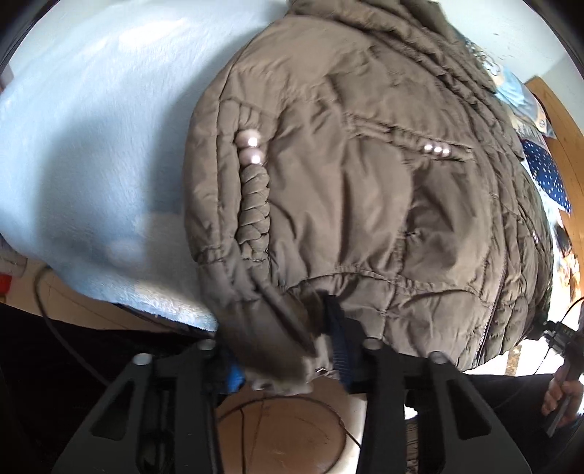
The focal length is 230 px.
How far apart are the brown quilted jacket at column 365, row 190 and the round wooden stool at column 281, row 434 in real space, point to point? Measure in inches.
21.4
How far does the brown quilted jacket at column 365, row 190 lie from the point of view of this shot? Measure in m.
0.109
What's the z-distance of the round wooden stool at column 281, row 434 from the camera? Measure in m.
0.379
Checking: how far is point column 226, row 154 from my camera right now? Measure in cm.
9.4
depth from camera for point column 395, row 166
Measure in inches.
4.5
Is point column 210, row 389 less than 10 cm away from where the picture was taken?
yes
